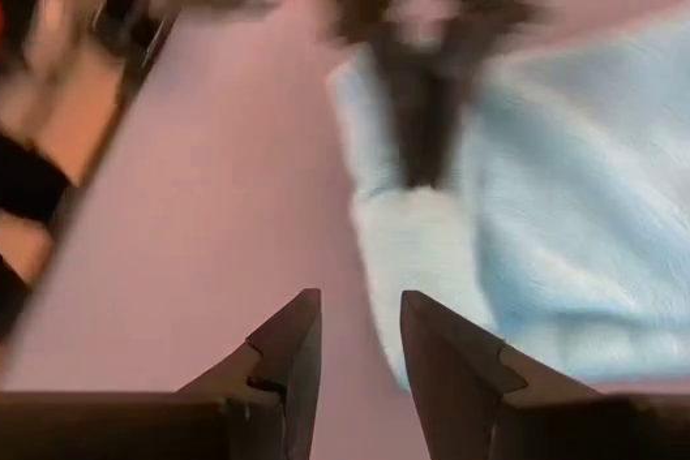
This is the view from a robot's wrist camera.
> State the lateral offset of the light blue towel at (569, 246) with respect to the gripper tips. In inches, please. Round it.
4 inches right or so.
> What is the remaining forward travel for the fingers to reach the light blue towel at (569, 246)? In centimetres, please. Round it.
About 8 centimetres, forward only.
